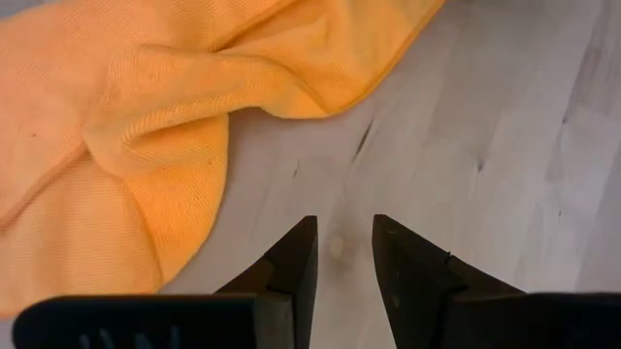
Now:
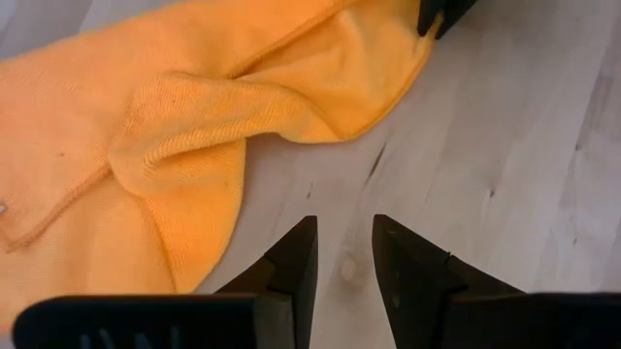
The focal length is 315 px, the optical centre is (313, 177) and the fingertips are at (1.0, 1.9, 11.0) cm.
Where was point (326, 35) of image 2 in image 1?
[311, 6]
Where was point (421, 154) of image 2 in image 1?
[409, 130]
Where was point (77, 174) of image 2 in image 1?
[51, 155]
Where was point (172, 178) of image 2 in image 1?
[151, 157]
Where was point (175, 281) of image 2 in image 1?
[160, 263]
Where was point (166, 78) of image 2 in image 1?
[142, 51]
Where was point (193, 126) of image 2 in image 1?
[172, 101]
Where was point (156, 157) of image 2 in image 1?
[134, 134]
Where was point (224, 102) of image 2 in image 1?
[204, 76]
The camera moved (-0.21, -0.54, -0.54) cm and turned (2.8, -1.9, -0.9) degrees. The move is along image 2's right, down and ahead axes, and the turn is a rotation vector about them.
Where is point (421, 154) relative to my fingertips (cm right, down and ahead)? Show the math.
Match in image 1: (409, 130)
Lens distortion: small
Without the rotation = (409, 130) rotated by (-2.8, 1.9, 0.9) degrees = (421, 147)
Parallax in y = 147 - 154 = -7 px, too small to triangulate
Estimated depth ≈ 22.8 cm
Right of the camera = (x - centre x) * depth / focal length = (421 - 313) * 22.8 / 315 = 7.8 cm
Down from the camera = (y - centre y) * depth / focal length = (154 - 177) * 22.8 / 315 = -1.7 cm
Offset = (right, down, depth) - fingertips = (7.8, -1.7, 22.8) - (1.0, 1.9, 11.0) = (6.8, -3.6, 11.8) cm
Between the fingers? no
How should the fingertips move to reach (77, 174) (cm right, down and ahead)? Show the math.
Match in image 1: (51, 155)
Lens distortion: small
Without the rotation = (51, 155) rotated by (-2.8, 1.9, 0.9) degrees = (69, 167)
Parallax in x = 69 - 77 = -8 px, too small to triangulate
Estimated depth ≈ 20.3 cm
Right of the camera ≈ -15.4 cm
Down from the camera ≈ -0.2 cm
Offset = (right, down, depth) - fingertips = (-15.4, -0.2, 20.3) - (1.0, 1.9, 11.0) = (-16.4, -2.1, 9.3) cm
Between the fingers? no
